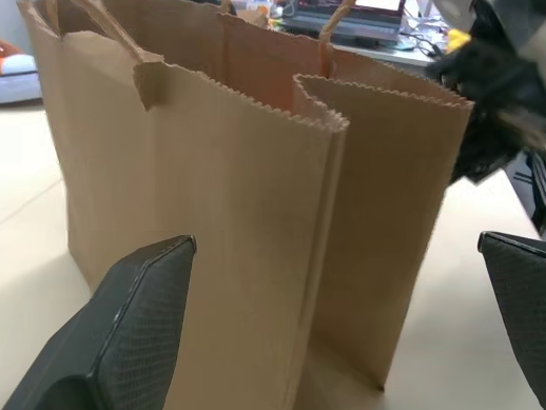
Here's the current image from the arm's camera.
Checking: how far is pixel <325, 142> from my camera right now? Answer in a sentence.
It's about 9.0 cm away.

Find the distance between pixel <35, 6> and pixel <339, 365>. Tell me briefly.
Around 22.7 cm.

Compute the depth of pixel <35, 6> in camera coordinates. Tell me briefly.
19.4 cm or so.

What depth would a depth sensor at the camera report for pixel <49, 28>? Tell me briefly.
18.1 cm.

Estimate how far from the lens pixel <385, 23> is. Answer in a sentence.
I'd estimate 112.4 cm.

